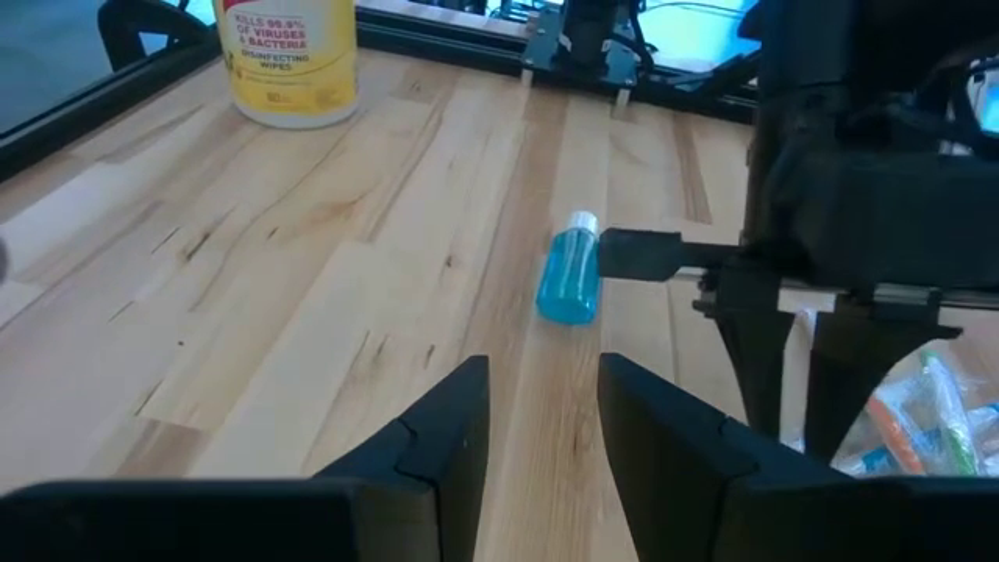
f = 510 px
**If the hand keeps moving straight where it points, how far until the fingertips are level with the small teal-blue bottle?
a. 19.3 cm b. 9.6 cm**
a. 19.3 cm

**left shift needed to align gripper with the small teal-blue bottle?
a. Yes b. No**
b. No

